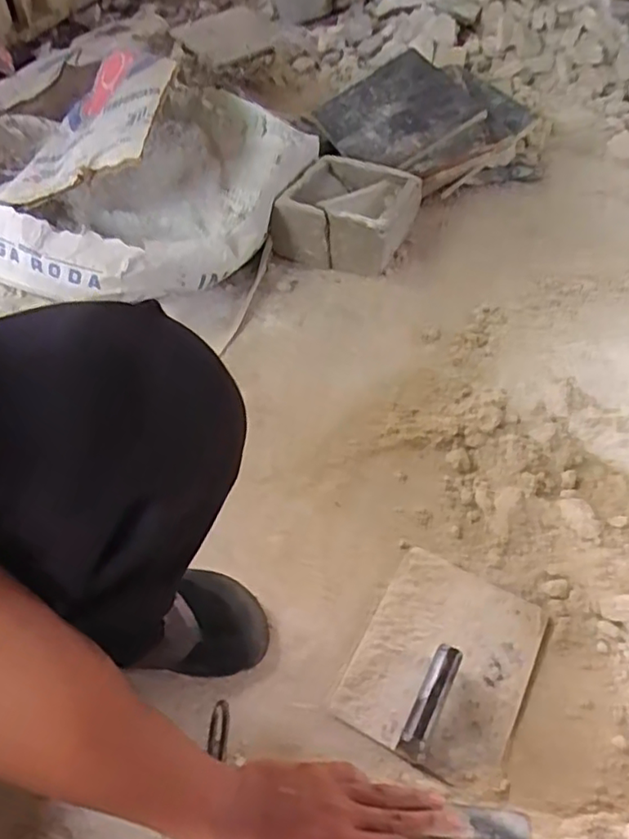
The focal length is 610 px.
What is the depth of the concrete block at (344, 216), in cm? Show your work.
Edge pixels: (275, 201), (409, 230)
Actual size ~ 23.8 cm
Apparent size = sqrt((409 - 275)**2 + (230 - 201)**2) = 137 px
Depth = focal length * actual size / apparent size = 610 * 23.8 / 137 = 106.0 cm
